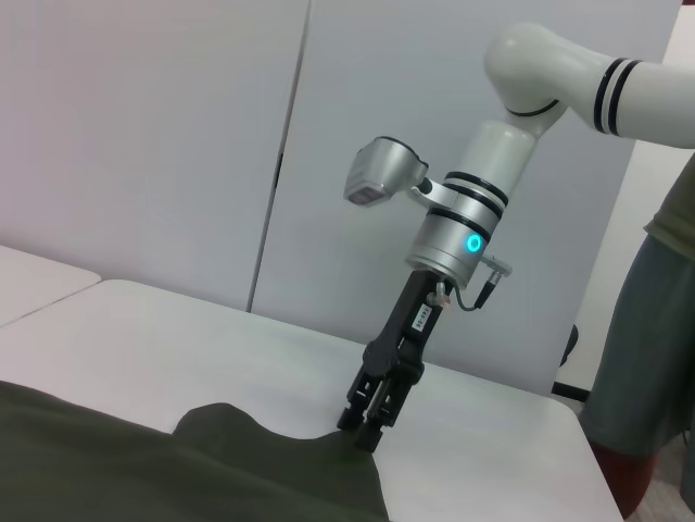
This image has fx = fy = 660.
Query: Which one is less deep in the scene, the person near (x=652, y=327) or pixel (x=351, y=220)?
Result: pixel (x=351, y=220)
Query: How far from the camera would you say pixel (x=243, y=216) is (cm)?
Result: approximately 81.2 cm
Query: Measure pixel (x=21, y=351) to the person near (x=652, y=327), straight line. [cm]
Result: approximately 80.0 cm
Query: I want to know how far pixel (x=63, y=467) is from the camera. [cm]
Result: approximately 44.5 cm
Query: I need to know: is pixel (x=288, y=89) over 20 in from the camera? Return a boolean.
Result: true
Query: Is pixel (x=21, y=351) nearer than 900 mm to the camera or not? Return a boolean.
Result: true
